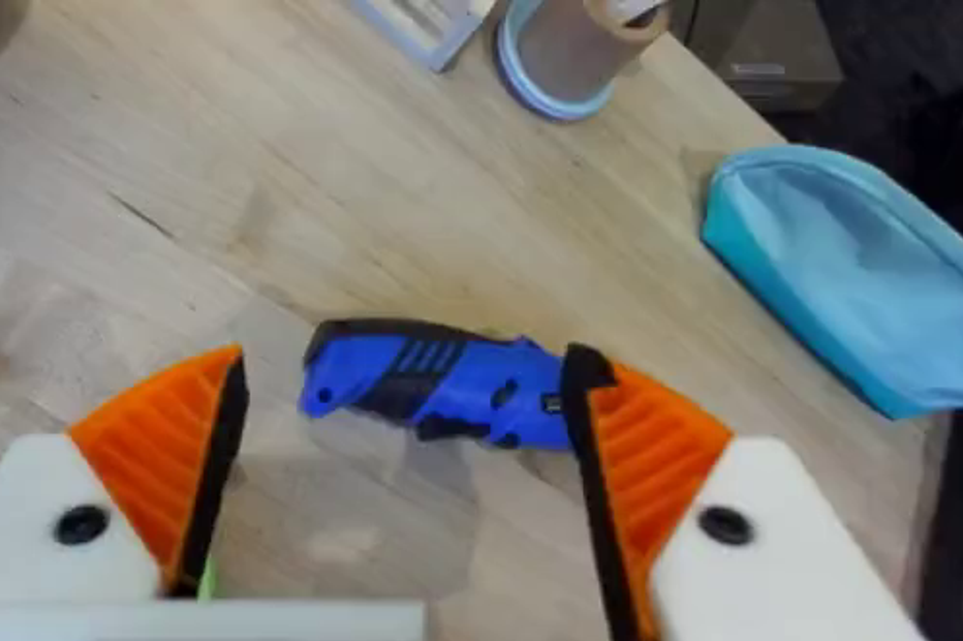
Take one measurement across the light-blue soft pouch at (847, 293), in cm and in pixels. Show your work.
True span ≈ 10.8 cm
Edges: (802, 344), (927, 206)
Apparent span = sqrt((927 - 802)^2 + (344 - 206)^2) = 186 px
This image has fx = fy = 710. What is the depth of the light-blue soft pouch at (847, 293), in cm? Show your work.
Depth = focal length * true span / apparent span = 710 * 10.8 / 186 = 41.2 cm
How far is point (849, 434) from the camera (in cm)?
47.2
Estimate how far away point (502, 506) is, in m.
0.356
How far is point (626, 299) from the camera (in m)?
0.416
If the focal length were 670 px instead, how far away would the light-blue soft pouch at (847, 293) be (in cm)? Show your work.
Depth = focal length * true span / apparent span = 670 * 10.8 / 186 = 38.9 cm
